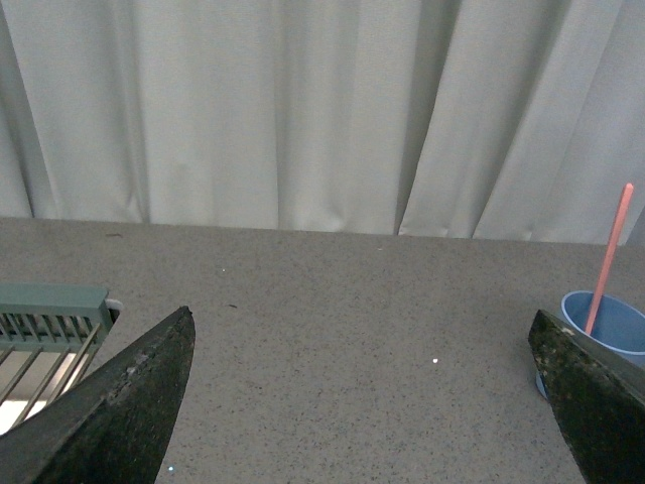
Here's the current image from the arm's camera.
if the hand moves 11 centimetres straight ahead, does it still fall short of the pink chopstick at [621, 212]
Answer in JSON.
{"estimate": true}
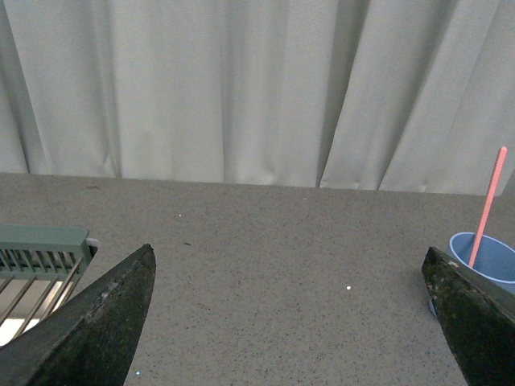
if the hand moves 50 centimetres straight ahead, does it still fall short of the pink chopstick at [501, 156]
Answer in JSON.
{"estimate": false}
